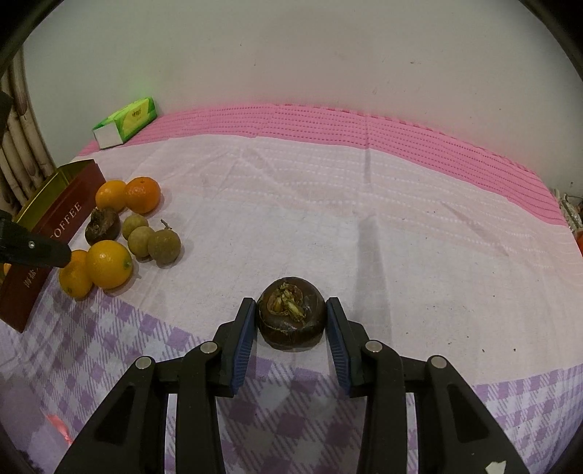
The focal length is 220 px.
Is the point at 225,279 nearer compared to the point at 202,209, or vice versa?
the point at 225,279

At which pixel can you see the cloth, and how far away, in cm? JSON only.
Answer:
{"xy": [327, 204], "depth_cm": 18.8}

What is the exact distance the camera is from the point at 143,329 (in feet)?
0.386

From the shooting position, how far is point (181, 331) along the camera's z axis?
0.119 m

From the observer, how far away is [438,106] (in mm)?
279

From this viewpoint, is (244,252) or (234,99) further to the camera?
(234,99)

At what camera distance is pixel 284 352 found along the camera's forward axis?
114mm

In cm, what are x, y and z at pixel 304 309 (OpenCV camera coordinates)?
(0.7, 3.0, 10.6)

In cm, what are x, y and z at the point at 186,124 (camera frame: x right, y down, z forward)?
(-19.2, -22.7, 33.8)

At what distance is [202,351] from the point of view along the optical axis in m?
0.072

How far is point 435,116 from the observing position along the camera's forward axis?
11.64 inches

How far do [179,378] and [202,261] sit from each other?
0.340 feet

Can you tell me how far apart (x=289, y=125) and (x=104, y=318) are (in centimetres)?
32.2

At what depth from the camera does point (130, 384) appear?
0.050 metres

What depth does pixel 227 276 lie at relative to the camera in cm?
14.5

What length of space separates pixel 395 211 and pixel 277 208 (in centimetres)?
10.4

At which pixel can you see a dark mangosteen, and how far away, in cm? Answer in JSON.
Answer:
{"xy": [292, 317], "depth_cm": 10.4}

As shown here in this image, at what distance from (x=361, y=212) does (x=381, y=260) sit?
0.165ft

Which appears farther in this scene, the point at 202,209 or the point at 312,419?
the point at 202,209
